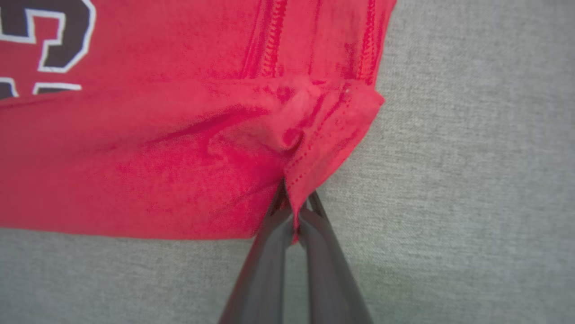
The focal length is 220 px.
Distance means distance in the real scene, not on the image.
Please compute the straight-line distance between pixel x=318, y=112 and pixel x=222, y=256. roughly 0.078 m
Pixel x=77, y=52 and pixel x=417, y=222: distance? roughly 0.179 m
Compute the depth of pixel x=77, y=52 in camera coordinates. roughly 0.103 m
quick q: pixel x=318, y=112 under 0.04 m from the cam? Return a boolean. false
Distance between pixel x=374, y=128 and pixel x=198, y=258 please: roughly 0.100 m
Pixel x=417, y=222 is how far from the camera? roughly 0.096 m
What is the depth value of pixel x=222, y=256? roughly 0.102 m
